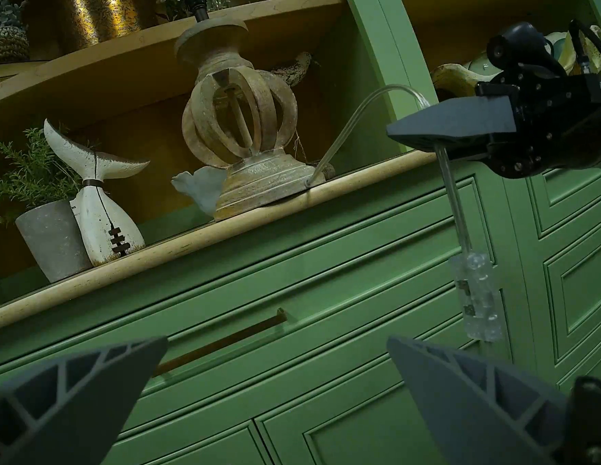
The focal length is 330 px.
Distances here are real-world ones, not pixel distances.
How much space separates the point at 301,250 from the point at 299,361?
0.137 m

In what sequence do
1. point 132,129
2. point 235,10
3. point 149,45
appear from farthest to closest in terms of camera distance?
point 132,129 > point 235,10 > point 149,45

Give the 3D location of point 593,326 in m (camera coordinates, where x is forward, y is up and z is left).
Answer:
(0.582, -0.178, -0.585)

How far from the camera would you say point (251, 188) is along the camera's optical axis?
1.183 feet

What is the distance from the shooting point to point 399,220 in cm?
43.0

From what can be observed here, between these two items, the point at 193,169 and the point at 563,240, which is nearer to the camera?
the point at 563,240

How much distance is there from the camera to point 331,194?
37.6cm

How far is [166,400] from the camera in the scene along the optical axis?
1.145ft

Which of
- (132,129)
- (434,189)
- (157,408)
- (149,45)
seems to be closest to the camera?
(157,408)

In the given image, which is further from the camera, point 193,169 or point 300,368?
point 193,169

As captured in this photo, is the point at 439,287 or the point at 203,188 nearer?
the point at 439,287

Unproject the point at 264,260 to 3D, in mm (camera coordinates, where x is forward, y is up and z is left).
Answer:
(381, -32, 40)

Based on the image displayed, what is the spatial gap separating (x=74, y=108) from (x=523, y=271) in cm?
82.5

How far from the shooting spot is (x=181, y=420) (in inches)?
13.92

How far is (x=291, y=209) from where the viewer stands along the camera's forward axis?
1.187 ft

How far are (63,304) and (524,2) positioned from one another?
1.290 metres

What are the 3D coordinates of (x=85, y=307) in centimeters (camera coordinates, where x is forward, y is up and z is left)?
(32.0, -7.8, 22.8)

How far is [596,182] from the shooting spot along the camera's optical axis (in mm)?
567

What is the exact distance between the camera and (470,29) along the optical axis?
911mm

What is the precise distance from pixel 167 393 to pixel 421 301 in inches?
13.43

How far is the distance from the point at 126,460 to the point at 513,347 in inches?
22.91

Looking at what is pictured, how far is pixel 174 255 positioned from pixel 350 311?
0.734 ft

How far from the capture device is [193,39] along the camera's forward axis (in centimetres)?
35.9
